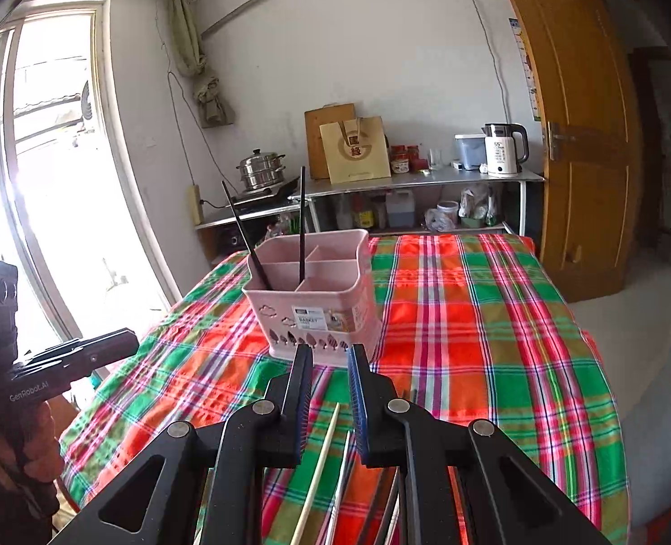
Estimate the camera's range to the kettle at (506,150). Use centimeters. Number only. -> 92.4
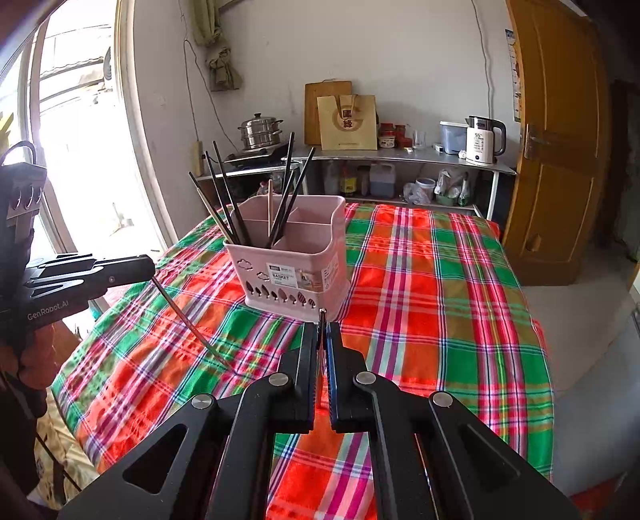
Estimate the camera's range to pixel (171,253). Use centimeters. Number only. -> 52.8
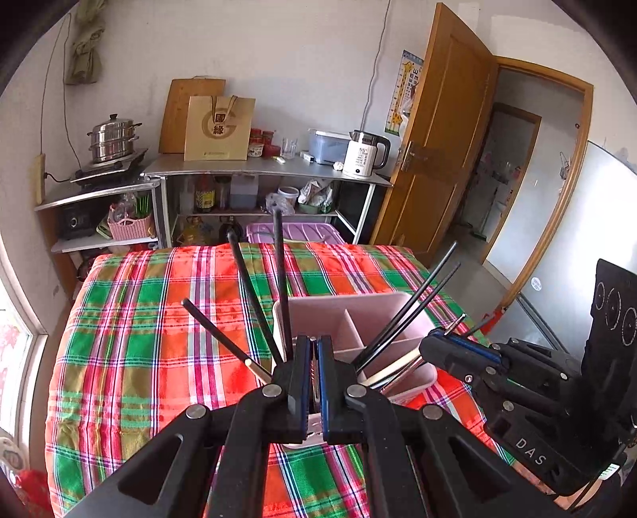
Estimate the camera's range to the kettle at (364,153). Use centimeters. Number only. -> 104.0
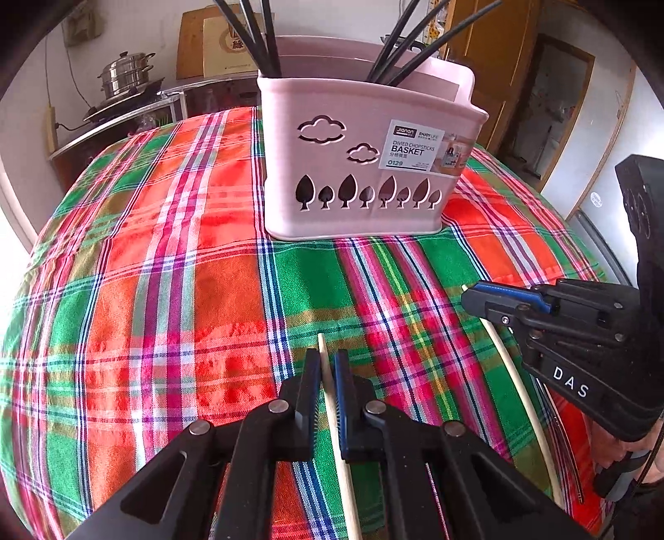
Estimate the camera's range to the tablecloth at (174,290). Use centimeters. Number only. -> 13.8
